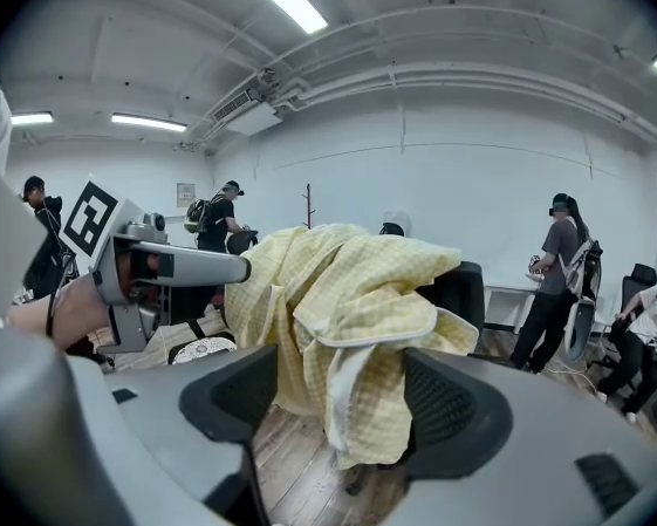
### Camera distance of pixel 462,109?
1. 31 cm 2. 62 cm 3. 128 cm 4. 15 cm
3

### So how far away from us is pixel 329,149 in this picture?
1. 218 cm 2. 344 cm
1

### I want to know how far pixel 202,157 is from pixel 293,213.
1. 928 cm 2. 529 cm 3. 1629 cm 4. 301 cm
4

### What's the depth to pixel 293,213?
1. 29 cm 2. 268 cm 3. 127 cm 4. 60 cm
2

